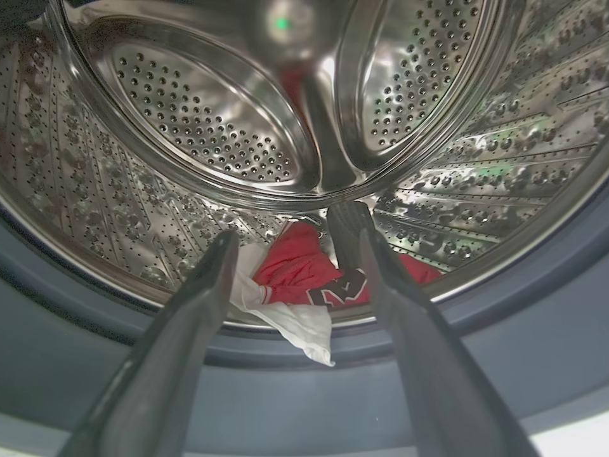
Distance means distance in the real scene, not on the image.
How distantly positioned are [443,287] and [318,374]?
11.2cm

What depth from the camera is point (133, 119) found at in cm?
35.8

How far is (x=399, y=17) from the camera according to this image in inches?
14.51

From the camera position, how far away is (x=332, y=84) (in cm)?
40.5

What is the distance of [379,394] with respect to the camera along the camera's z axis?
19.6 centimetres

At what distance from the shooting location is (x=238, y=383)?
0.200 metres

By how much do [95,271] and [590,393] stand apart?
26.6cm

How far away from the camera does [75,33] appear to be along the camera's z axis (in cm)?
30.5

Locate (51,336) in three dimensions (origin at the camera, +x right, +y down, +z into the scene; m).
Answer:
(-0.121, 0.052, 0.148)

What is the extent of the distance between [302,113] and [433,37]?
190mm

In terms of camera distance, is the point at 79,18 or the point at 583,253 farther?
the point at 79,18

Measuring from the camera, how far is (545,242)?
0.631 ft

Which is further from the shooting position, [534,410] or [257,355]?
[257,355]

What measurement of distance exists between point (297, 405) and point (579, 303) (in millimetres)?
168

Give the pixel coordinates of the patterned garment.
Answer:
(307, 280)

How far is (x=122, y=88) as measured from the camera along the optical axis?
342mm

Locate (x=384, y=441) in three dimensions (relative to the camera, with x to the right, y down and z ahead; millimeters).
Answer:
(44, 119, 174)

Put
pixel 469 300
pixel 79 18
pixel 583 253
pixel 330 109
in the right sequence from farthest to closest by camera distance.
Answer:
pixel 330 109 → pixel 79 18 → pixel 469 300 → pixel 583 253

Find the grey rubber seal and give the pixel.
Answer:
(28,304)

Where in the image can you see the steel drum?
(205, 127)
